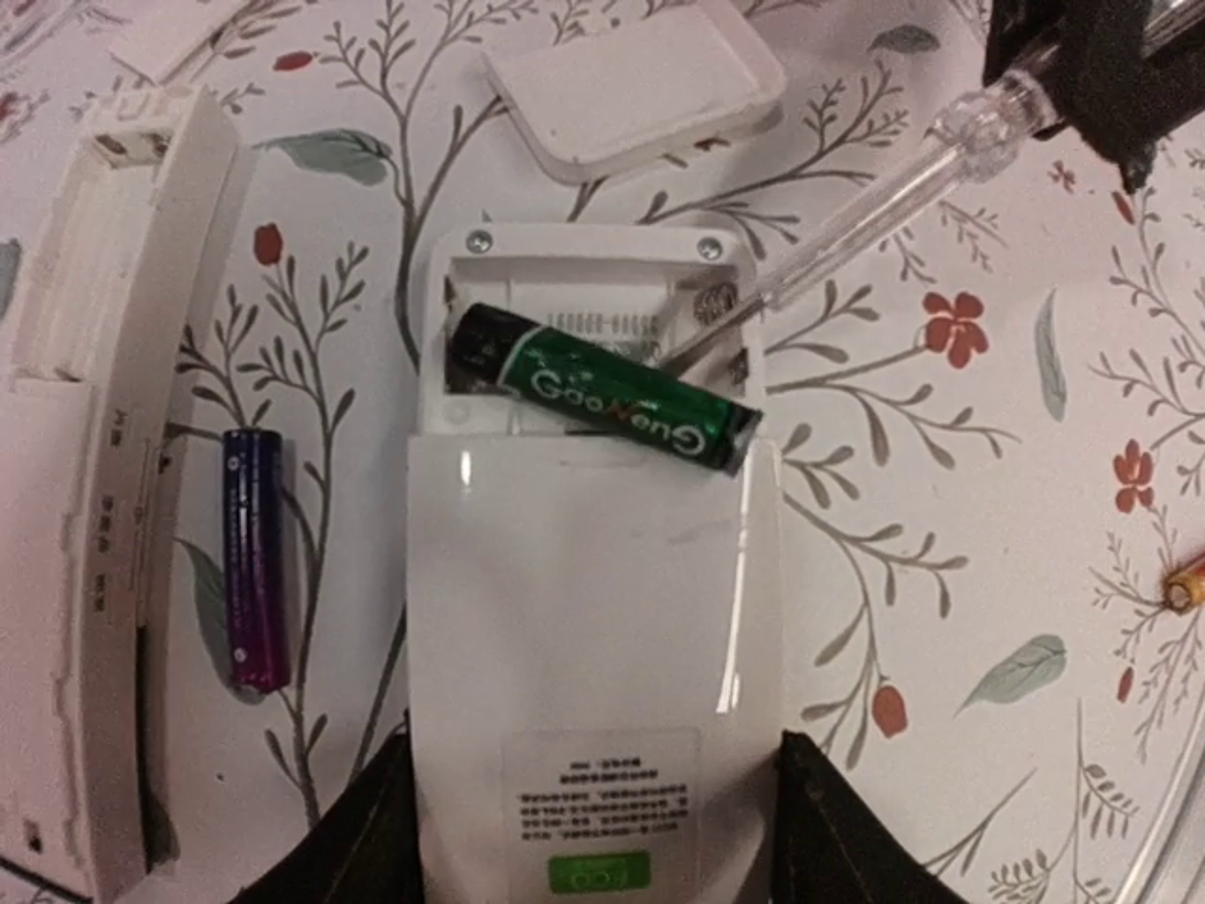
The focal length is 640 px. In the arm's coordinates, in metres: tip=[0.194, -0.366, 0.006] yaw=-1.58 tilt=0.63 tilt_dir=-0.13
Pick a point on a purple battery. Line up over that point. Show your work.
Purple battery: at (253, 503)
Spot straight below the gripper: (598, 768)
Offset right in the picture ≈ -0.055 m
Offset up in the picture ≈ 0.041 m
Picture right, in the arm's axes = (cos(yaw), sin(yaw)) = (cos(-1.58), sin(-1.58)) = (-0.009, -1.000)
Picture up, in the arm's axes = (-sin(yaw), cos(yaw)) = (1.000, -0.009)
Move = offset right × picture right + offset up × picture up = -0.055 × (-0.009, -1.000) + 0.041 × (1.000, -0.009) = (0.041, 0.055) m
Goal = tip + move = (0.194, -0.366) + (0.041, 0.055) = (0.235, -0.311) m
Length of the move = √(0.041² + 0.055²) = 0.069 m
Lined up already (within 0.02 m)? 0.069 ≥ 0.02, so no
